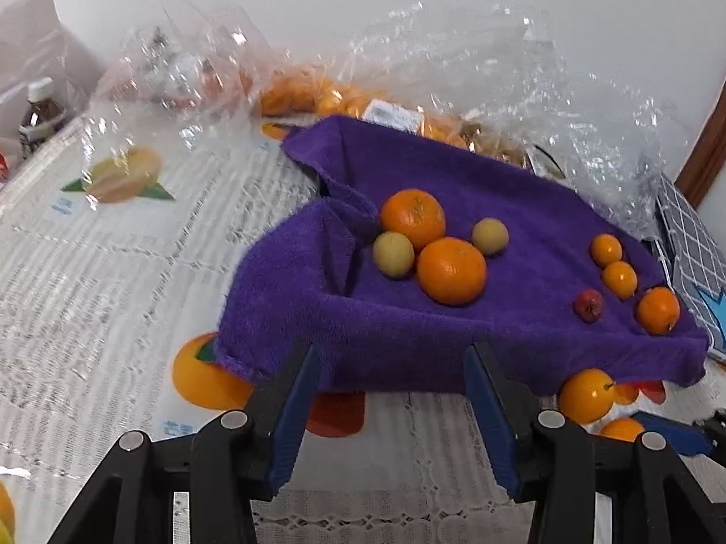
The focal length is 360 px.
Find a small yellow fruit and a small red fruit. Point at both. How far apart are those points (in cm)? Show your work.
Small yellow fruit: pixel (392, 251), depth: about 19.6 cm
Small red fruit: pixel (589, 305), depth: about 23.0 cm
Gap in the image plane: about 14.6 cm
Depth gap = 23.0 - 19.6 = 3.4 cm
Distance = sqrt(gap in the image plane^2 + depth gap^2) = sqrt(14.6^2 + 3.4^2) = 15.0 cm
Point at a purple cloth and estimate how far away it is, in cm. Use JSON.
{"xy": [308, 281], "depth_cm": 13.9}
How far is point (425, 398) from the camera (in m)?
0.160
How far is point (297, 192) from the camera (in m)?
0.247
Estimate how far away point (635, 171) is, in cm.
35.6
